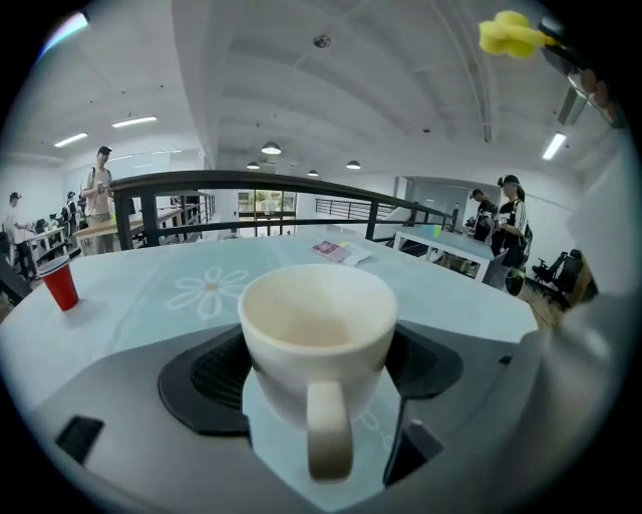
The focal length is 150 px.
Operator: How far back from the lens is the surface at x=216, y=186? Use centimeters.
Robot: 53.3 cm
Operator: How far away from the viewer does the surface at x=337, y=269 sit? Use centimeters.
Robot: 10.3 cm
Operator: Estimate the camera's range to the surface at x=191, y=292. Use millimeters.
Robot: 202 mm
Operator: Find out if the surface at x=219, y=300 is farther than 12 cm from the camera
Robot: Yes
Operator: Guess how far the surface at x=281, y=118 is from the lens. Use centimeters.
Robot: 345.3 cm
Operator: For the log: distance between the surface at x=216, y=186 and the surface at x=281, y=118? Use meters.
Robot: 4.673 m
